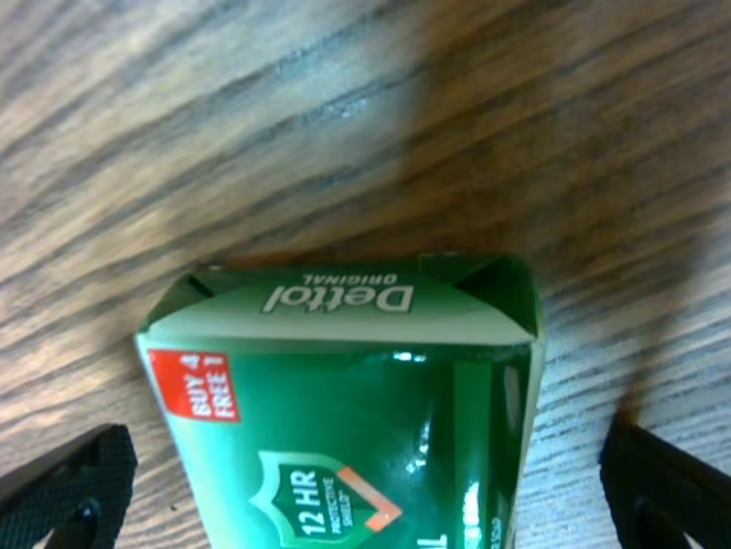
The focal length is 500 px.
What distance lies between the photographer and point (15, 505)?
0.065 m

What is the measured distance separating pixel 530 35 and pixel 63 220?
0.081m

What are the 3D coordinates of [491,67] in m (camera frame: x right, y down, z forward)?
(0.017, -0.028, 0.066)

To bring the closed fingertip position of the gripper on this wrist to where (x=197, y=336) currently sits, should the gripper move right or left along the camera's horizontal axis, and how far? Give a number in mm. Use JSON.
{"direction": "left", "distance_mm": 21}

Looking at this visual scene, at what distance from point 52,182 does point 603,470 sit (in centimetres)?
11.3

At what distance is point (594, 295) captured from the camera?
0.264 feet

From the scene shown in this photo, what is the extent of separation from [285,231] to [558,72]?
0.046 m

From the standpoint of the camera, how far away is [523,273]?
2.83 inches

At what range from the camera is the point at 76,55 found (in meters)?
0.072

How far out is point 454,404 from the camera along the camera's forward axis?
6.2 cm

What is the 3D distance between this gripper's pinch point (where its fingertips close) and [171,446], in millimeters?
47

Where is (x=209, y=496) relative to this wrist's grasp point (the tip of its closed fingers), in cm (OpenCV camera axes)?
(-2.4, 0.1, -1.6)

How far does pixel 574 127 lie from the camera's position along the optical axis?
0.068 metres

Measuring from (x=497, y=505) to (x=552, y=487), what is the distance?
0.041m

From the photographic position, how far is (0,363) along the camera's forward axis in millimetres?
106

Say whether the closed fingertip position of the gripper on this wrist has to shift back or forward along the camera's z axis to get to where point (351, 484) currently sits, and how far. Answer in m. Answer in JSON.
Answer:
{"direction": "back", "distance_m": 0.024}

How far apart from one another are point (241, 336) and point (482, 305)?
0.032 m

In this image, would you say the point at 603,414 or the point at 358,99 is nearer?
the point at 358,99

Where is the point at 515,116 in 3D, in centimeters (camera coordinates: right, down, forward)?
(2.1, -2.2, 6.8)

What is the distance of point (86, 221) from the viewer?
0.086 meters

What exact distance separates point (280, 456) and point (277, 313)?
0.84 inches

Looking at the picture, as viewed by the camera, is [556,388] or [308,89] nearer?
[308,89]

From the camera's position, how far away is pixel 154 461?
0.116 m

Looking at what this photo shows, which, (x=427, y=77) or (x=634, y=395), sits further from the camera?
(x=634, y=395)

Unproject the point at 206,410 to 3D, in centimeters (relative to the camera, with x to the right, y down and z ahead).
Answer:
(-2.3, 1.9, 7.0)
